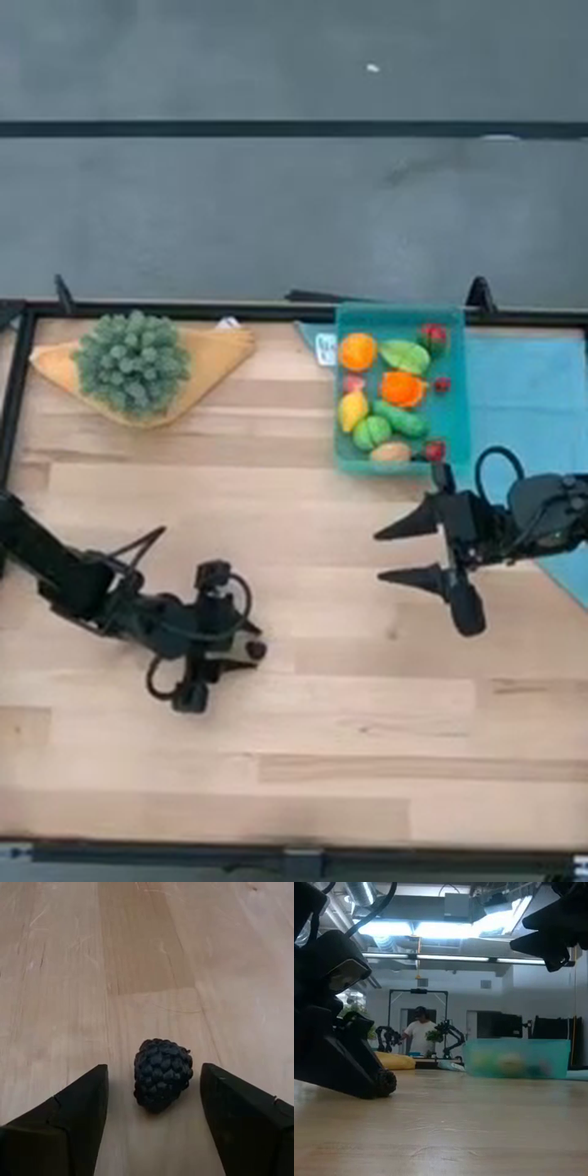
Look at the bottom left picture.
Quick check: the dark berry at pixel column 162, row 1075 wider than 40 mm? (Y/N) N
